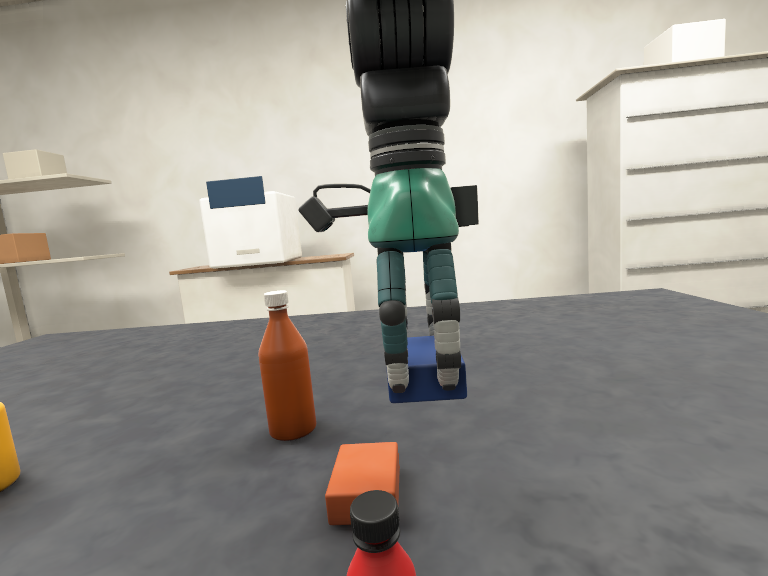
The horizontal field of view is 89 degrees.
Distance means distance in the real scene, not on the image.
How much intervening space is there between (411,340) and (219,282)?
8.438ft

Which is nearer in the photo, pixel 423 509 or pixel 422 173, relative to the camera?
pixel 422 173

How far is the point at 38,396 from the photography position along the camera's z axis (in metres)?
0.72

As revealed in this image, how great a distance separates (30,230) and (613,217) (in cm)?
470.1

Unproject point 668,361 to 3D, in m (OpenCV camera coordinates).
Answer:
(0.451, 0.117, 0.619)

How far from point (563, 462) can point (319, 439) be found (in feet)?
0.90

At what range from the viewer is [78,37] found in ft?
10.48

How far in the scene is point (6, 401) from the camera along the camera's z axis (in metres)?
0.71

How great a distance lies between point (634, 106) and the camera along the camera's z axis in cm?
229.5

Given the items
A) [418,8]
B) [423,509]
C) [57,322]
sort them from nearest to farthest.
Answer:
[418,8] → [423,509] → [57,322]

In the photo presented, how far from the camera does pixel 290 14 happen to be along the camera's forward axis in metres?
3.07

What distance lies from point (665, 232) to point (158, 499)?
284.7 cm

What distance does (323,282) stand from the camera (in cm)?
261.8

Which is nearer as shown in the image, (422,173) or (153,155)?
(422,173)

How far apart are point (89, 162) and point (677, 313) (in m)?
4.18

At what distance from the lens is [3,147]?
3.37m

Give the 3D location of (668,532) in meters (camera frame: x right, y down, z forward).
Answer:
(0.216, 0.186, 0.297)

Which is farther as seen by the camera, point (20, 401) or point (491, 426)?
point (20, 401)

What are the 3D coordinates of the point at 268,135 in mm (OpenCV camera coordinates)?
(-953, -1258, 3223)

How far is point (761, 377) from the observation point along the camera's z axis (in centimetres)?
53.6

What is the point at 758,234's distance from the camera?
236.2 centimetres

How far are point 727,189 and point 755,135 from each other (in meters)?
0.33

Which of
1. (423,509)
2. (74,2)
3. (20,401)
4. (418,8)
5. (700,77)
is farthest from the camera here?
(74,2)
